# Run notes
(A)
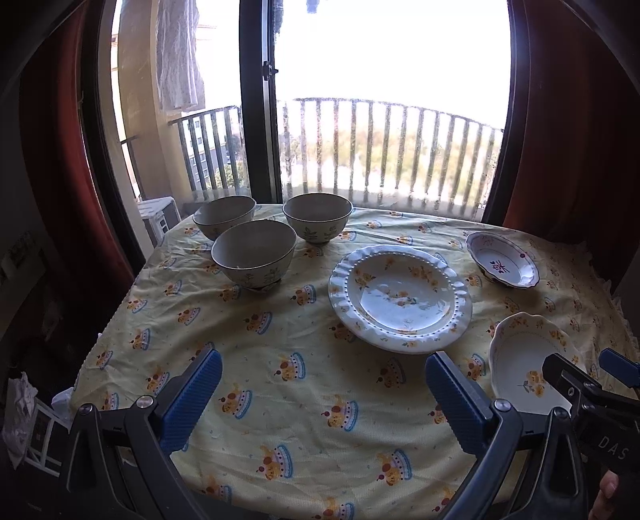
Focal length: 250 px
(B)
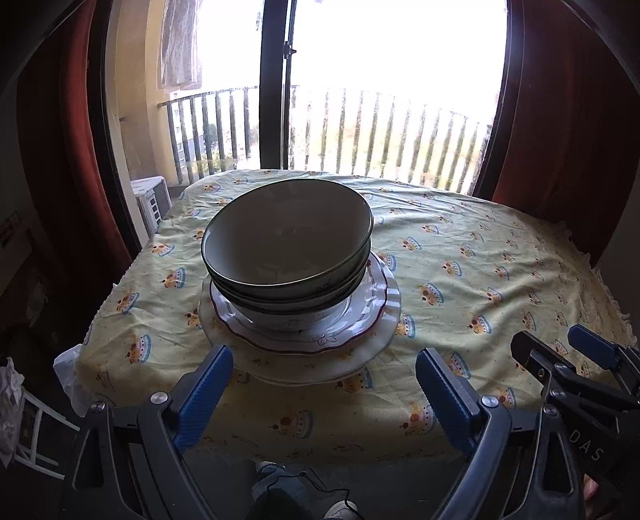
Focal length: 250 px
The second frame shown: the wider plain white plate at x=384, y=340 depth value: 20.4 centimeters
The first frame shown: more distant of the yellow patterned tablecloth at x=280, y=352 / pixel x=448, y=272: Pixel x=448, y=272
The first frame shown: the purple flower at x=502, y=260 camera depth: 41.7 centimeters
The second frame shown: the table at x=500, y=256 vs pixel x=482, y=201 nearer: The table at x=500, y=256
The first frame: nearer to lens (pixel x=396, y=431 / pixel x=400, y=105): Pixel x=396, y=431
